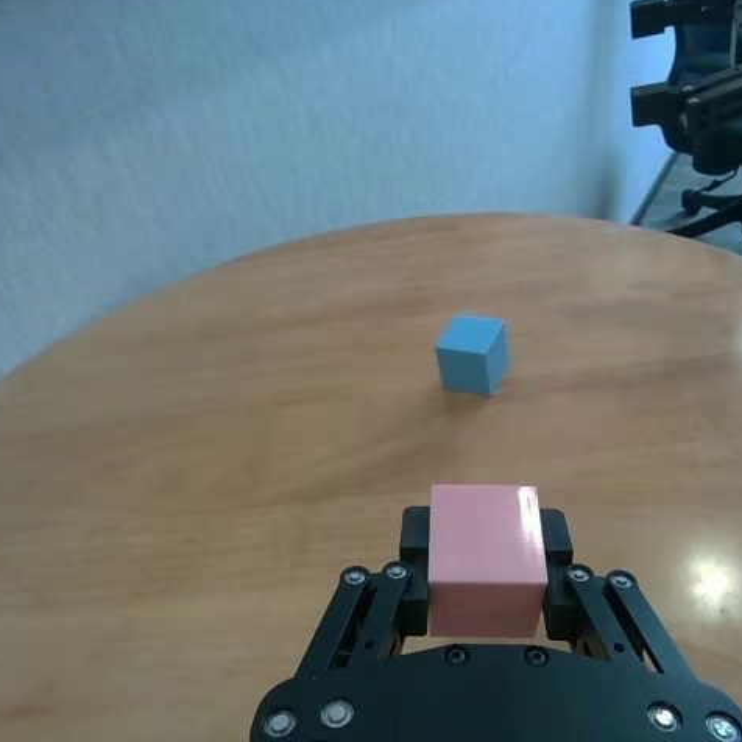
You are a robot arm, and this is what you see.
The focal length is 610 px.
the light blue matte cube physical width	4.1 centimetres
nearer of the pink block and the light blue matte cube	The pink block
